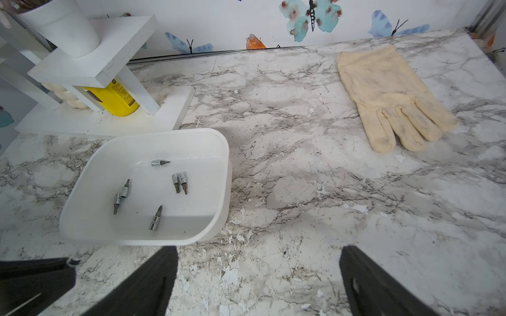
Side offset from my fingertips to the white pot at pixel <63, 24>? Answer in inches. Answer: Something like 9.9 inches to the left.
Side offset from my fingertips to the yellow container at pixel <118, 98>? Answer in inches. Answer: Something like 11.2 inches to the left.
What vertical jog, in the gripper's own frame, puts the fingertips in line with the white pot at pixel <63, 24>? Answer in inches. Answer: The up/down offset of the white pot at pixel <63, 24> from the tool axis, in the gripper's own frame, is 5.0 inches up.
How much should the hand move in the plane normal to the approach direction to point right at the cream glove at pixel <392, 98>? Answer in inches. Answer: To center the cream glove at pixel <392, 98> on the tool axis, the gripper moves 9.7 inches to the right and 1.3 inches up.
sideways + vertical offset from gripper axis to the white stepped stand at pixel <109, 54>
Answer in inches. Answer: It's 8.2 inches to the left and 3.8 inches up in the gripper's frame.
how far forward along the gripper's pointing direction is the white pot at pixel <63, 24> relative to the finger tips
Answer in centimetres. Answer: 21.2 centimetres forward.
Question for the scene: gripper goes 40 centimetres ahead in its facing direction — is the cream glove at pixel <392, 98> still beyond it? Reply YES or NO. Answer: NO
